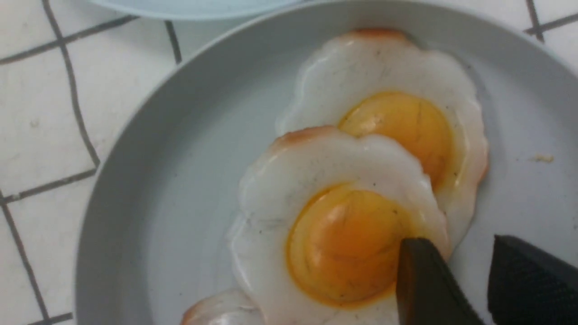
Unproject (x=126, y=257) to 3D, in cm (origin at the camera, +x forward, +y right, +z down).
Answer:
(14.5, -6.1, 3.1)

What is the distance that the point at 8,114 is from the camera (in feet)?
0.488

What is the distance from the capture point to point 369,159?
12.6cm

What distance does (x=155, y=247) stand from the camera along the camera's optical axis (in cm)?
14.8

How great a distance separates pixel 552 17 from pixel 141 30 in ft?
0.461

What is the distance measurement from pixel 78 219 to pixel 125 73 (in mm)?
56

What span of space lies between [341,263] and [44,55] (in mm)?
127

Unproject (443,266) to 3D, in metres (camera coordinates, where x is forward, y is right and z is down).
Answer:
(0.094, 0.033, 0.022)

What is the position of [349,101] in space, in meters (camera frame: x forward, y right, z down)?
(0.133, 0.017, -0.022)

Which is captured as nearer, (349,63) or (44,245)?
(349,63)

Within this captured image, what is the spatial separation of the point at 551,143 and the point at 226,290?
4.81 inches

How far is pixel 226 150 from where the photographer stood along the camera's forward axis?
0.144 metres

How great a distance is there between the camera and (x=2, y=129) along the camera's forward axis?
0.149m

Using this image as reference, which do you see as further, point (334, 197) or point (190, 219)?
point (190, 219)

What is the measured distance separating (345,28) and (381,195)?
0.176 ft

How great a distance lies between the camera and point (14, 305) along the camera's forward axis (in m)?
0.154

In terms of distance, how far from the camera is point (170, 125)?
5.41 inches

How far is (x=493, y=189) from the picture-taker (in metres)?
0.141

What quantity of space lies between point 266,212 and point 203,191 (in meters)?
0.032

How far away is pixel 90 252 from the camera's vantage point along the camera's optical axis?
0.135 meters

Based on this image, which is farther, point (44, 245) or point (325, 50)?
point (44, 245)
